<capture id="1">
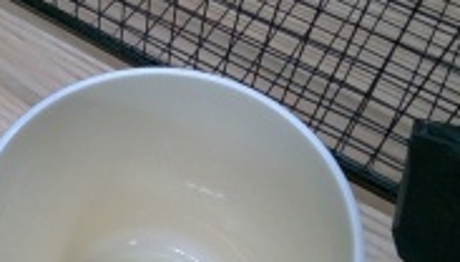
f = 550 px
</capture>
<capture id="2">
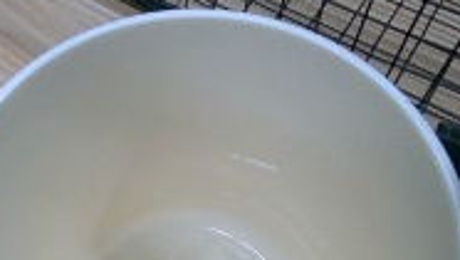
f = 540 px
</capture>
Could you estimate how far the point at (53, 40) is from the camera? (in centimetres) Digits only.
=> 21.5
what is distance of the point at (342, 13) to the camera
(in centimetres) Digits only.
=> 22.9
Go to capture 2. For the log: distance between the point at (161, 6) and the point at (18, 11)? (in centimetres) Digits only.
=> 6.3
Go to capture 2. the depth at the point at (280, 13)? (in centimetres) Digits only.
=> 22.6
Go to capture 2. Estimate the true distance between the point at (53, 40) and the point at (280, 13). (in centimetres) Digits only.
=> 9.4
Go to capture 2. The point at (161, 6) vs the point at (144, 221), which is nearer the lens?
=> point at (144, 221)
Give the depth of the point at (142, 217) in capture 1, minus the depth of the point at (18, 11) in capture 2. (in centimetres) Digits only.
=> -6.1
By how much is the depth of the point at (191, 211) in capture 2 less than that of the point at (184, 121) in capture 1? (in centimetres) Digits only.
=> 2.3
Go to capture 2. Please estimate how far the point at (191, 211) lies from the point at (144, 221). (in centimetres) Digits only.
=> 1.0
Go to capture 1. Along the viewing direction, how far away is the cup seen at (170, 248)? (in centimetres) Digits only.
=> 16.9
